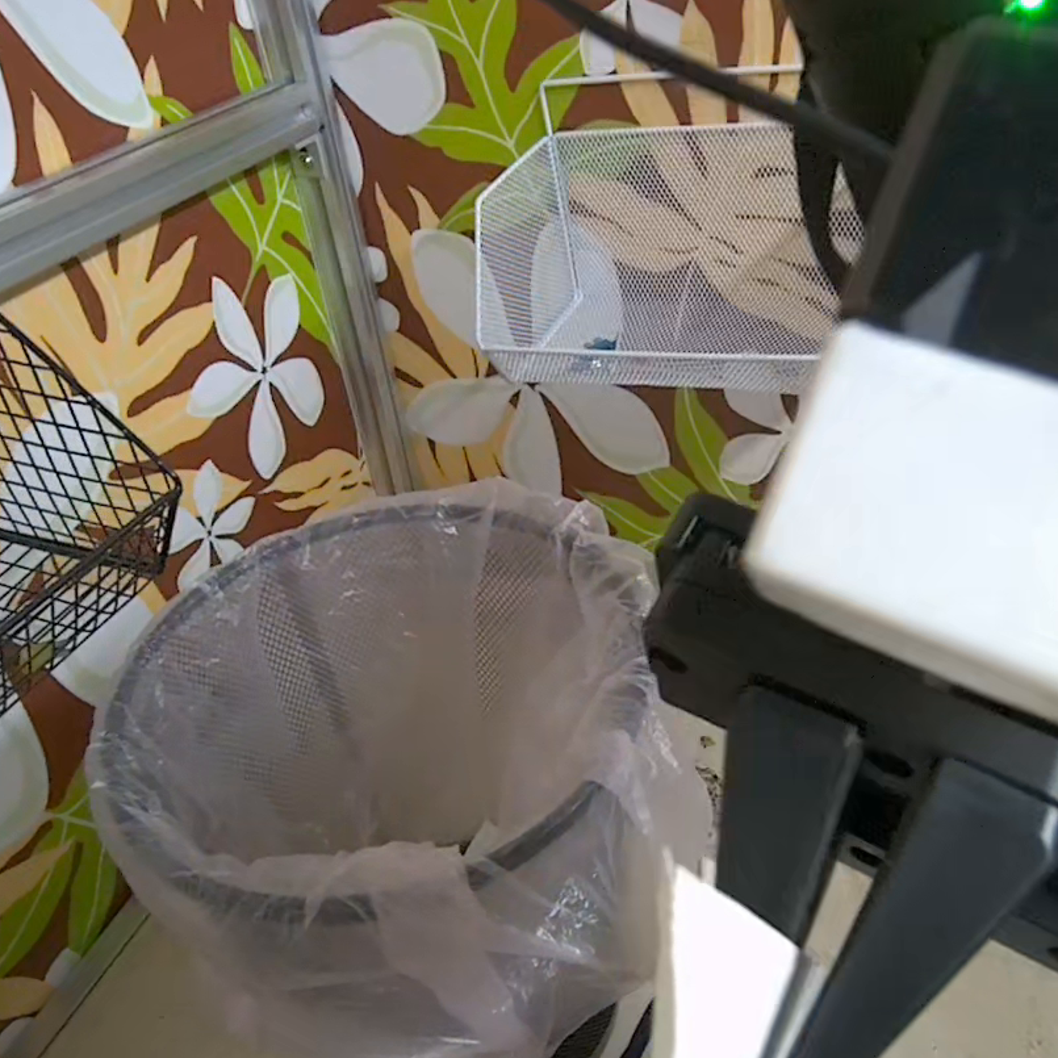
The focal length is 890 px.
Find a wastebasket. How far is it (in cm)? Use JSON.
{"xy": [377, 757], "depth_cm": 53.5}
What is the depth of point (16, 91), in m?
0.473
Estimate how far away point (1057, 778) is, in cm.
12.6
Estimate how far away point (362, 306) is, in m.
0.755
